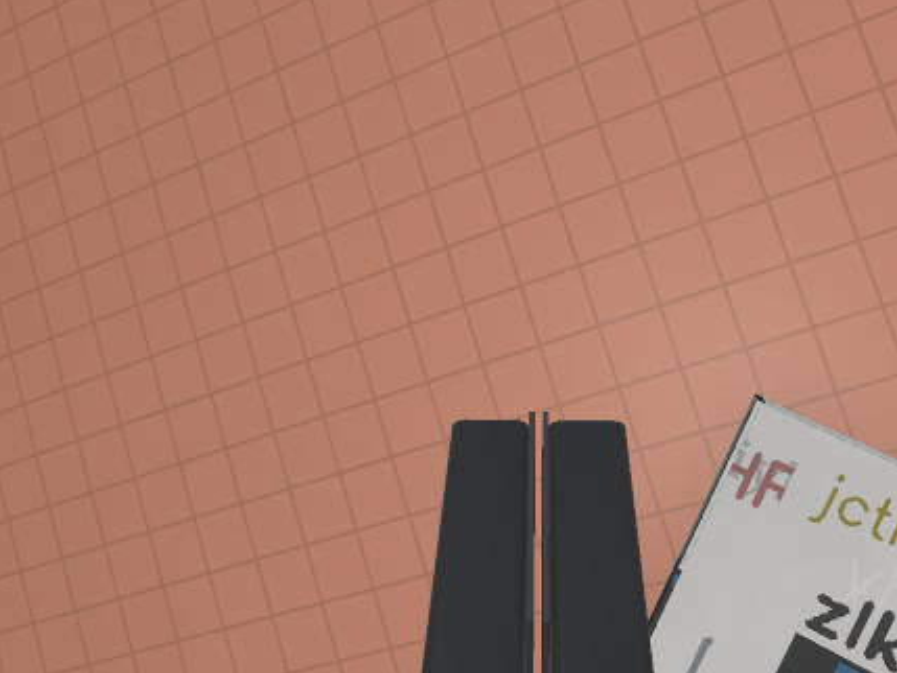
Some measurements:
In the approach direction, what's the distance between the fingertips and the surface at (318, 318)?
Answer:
approximately 104 millimeters
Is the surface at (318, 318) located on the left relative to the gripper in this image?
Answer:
yes
